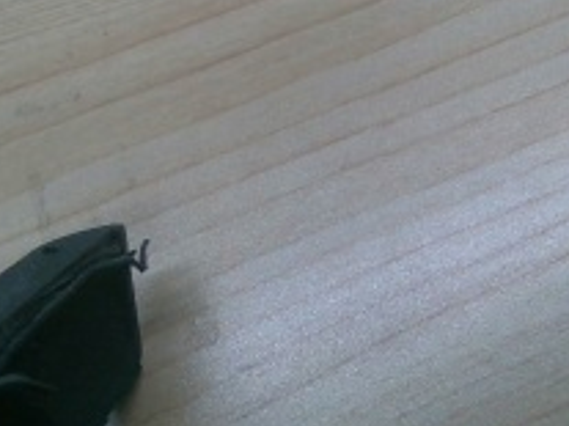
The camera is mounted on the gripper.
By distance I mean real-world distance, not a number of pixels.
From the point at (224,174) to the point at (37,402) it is 56 mm.
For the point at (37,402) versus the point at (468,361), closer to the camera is the point at (37,402).
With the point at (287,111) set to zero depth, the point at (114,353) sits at -34 mm.
